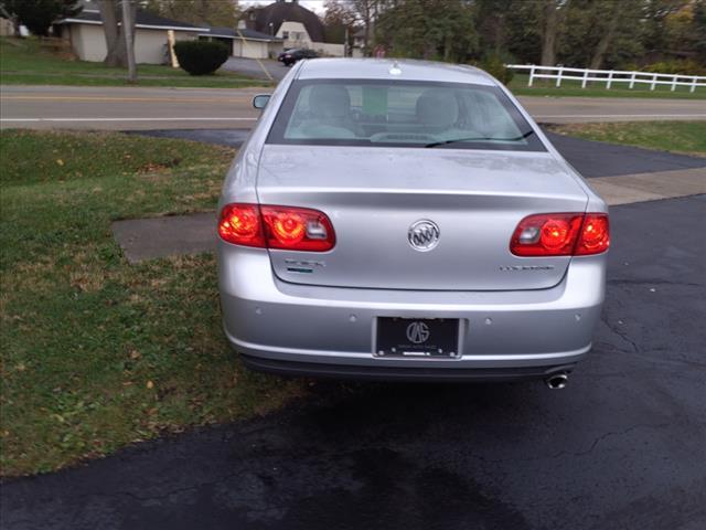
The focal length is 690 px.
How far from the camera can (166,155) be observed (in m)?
10.6

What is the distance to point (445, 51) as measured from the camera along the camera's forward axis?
34531 mm

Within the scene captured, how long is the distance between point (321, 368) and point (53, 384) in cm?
149

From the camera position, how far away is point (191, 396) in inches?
139

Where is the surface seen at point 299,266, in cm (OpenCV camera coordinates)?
(-22, 1, 288)

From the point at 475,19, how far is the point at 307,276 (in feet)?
141

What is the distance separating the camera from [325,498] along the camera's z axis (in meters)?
2.88

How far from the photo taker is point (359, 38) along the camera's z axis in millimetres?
72062

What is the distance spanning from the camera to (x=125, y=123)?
13922mm

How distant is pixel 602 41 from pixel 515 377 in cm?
4797

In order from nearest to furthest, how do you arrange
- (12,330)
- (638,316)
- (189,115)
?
(12,330) < (638,316) < (189,115)

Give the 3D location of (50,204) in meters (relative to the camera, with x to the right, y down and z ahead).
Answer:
(-2.85, -0.57, 6.54)

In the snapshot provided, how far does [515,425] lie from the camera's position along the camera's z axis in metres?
3.50

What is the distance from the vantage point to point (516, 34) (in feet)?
158

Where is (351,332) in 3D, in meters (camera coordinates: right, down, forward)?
(-0.01, 0.28, 2.83)

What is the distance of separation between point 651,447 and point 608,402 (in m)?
0.44

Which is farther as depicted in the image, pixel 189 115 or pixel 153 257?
pixel 189 115

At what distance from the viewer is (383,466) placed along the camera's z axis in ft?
10.2

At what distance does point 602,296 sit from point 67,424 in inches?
98.4

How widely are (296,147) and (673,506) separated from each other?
7.61ft

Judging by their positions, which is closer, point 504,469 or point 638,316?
point 504,469

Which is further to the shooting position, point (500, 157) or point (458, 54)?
point (458, 54)

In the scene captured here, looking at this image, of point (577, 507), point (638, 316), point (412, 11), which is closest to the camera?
point (577, 507)
